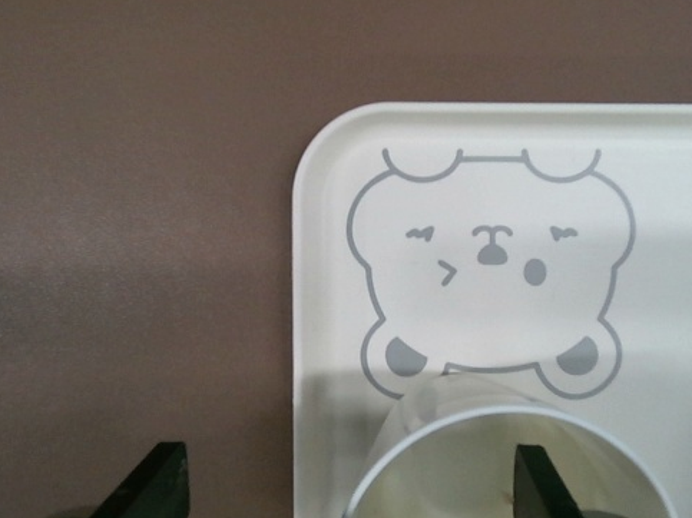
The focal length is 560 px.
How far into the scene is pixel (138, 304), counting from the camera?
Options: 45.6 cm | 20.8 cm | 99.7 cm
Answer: 20.8 cm
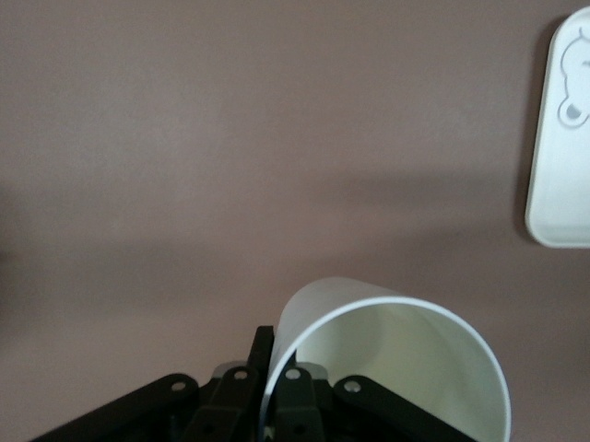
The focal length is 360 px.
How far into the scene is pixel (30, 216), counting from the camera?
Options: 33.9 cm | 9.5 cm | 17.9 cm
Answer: 33.9 cm
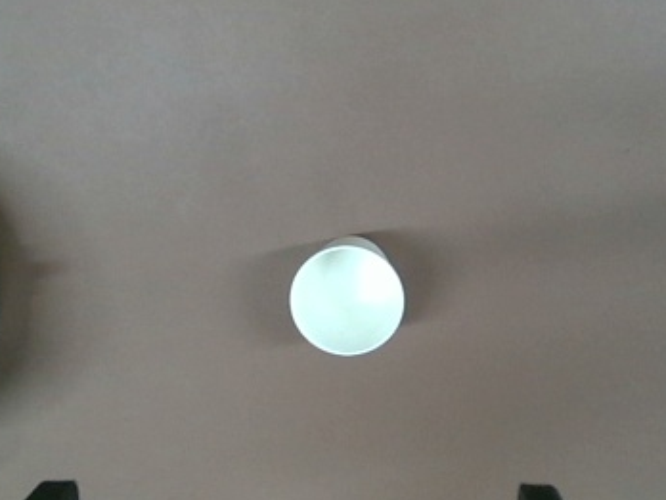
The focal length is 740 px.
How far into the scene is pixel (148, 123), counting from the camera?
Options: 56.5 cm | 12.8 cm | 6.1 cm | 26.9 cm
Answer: 56.5 cm
